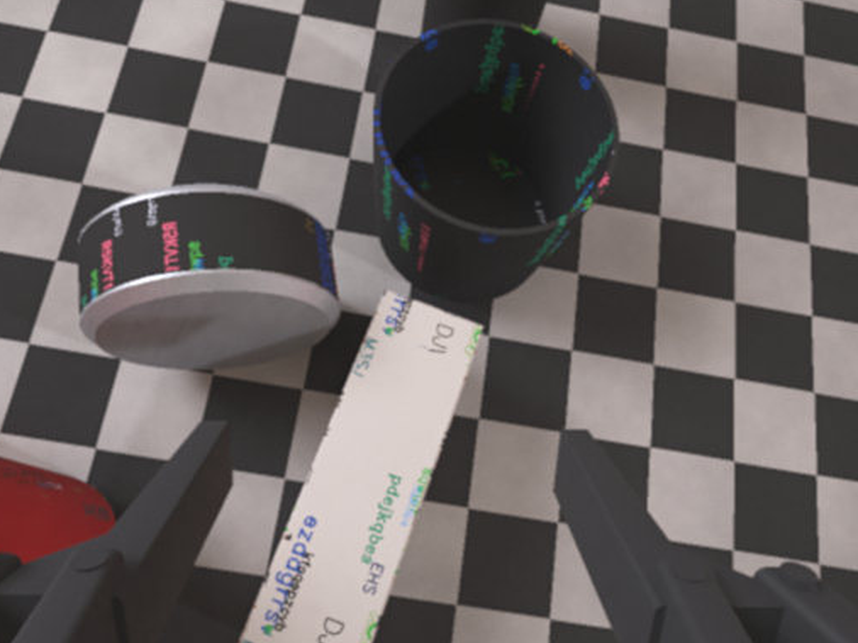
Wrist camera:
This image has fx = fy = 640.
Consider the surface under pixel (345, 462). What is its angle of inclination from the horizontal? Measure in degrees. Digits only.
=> 0
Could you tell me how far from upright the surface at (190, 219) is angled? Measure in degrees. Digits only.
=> 89
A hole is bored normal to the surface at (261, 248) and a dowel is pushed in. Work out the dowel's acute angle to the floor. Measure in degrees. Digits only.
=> 61
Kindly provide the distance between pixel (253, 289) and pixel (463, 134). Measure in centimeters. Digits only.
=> 14.8
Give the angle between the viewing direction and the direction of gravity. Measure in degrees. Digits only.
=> 21
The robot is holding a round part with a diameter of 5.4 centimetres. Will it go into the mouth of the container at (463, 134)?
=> Yep.
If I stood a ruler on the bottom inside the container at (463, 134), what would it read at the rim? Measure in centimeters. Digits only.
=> 6.8
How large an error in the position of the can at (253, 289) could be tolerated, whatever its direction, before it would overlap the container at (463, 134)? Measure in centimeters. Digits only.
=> 2.5
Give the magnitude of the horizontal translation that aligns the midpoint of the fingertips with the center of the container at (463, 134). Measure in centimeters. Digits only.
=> 13.0
